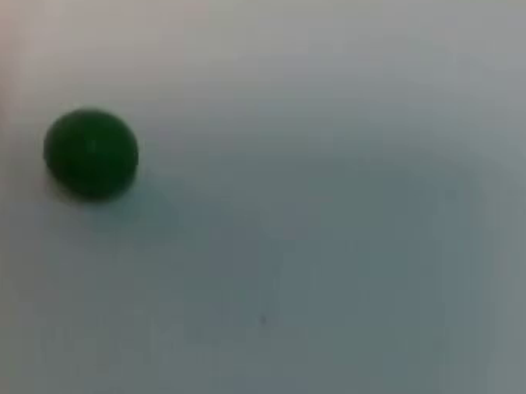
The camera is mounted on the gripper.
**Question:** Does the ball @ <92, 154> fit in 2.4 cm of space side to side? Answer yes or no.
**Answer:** no

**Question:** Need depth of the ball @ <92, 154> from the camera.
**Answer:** It's roughly 44.6 cm from the lens.

